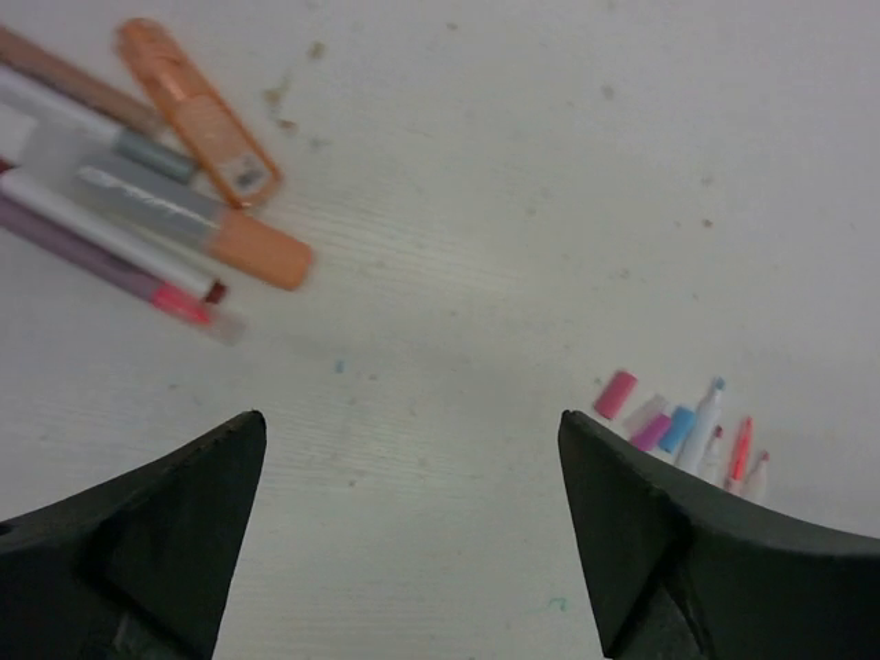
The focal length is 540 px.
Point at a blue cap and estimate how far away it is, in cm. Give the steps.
Location: (682, 418)
Edges: (667, 451), (687, 409)
Size in pixels = √((687 - 667)² + (451 - 409)²) = 47 px
Physical size ≈ 3.1 cm
Distance from the camera = focal length × physical size / size in pixels = 540 × 3.1 / 47 = 35.6 cm
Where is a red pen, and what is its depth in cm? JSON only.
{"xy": [744, 440], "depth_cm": 37.9}
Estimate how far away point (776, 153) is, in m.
0.356
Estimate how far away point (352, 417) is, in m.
0.280
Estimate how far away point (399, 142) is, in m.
0.268
